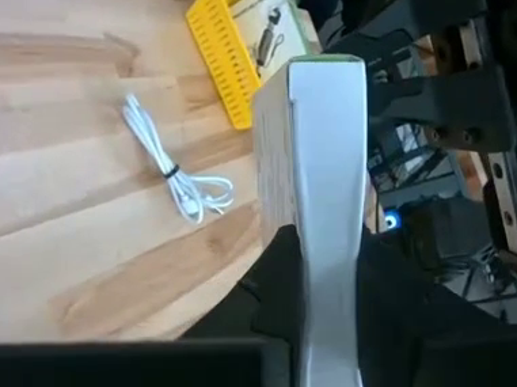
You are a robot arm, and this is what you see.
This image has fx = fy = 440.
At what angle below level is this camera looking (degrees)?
37°
